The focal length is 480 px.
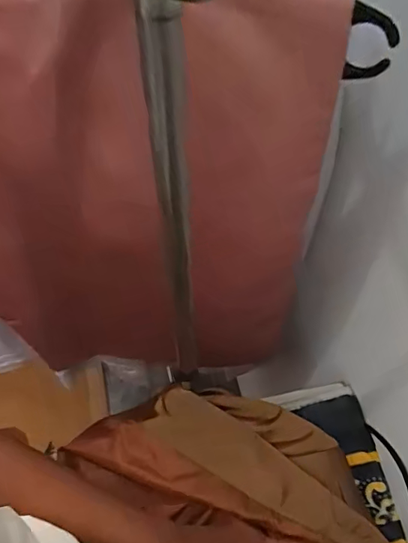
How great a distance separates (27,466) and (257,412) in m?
0.295

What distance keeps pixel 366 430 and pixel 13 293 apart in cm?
52.3

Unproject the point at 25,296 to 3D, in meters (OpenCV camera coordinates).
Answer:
(-0.249, 0.046, 0.692)

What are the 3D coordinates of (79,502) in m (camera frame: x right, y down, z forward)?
(-0.131, 0.240, 0.450)

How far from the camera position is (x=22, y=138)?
0.515 metres

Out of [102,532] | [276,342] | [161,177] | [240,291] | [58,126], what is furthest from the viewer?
[276,342]

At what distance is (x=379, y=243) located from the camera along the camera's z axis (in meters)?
0.797

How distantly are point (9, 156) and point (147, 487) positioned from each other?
1.288 ft

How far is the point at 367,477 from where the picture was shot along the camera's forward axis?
575 millimetres

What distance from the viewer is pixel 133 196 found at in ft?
1.894

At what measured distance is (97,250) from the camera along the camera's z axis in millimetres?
643

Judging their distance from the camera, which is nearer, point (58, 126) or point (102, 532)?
point (102, 532)

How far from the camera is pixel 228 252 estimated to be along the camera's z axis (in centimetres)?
60.9

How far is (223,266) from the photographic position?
625mm

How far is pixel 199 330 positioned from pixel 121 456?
228mm

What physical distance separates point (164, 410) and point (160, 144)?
0.395 metres

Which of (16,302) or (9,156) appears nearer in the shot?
(9,156)

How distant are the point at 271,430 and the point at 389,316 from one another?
13.88 inches

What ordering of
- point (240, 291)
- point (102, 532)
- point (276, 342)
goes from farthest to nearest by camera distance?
point (276, 342), point (240, 291), point (102, 532)

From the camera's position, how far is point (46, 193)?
1.882 feet

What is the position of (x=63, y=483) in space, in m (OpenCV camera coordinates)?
(-0.147, 0.220, 0.454)

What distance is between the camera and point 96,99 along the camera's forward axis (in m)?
0.481

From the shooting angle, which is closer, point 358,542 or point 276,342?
point 358,542
